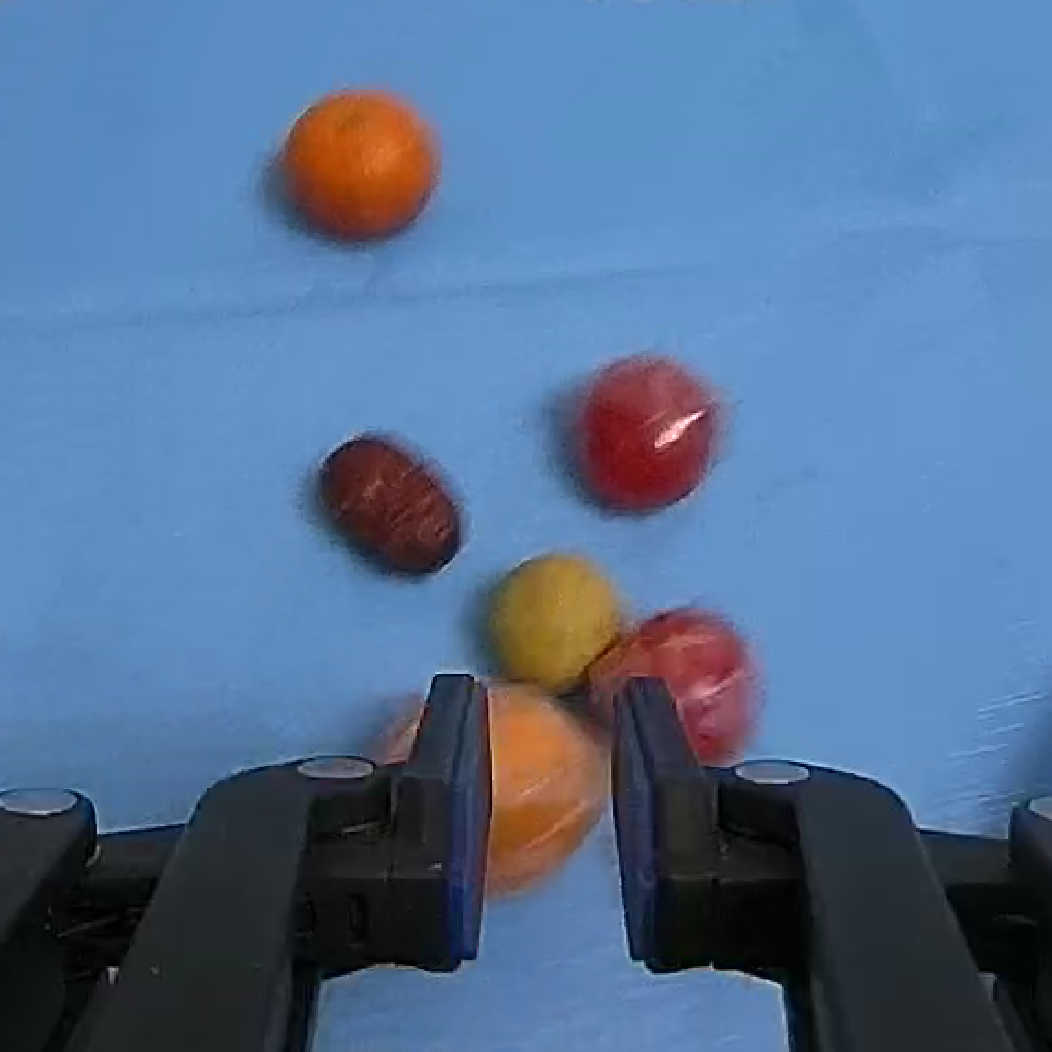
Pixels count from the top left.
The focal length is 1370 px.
(1) Now find how far the red fruit at (643, 421) is from the yellow fruit at (551, 621).
Solution: 5 cm
(2) Does the red fruit at (643, 421) measure less than 6 cm from side to side? Yes or no?
Solution: yes
(3) Estimate depth: the yellow fruit at (551, 621).
Solution: 26 cm
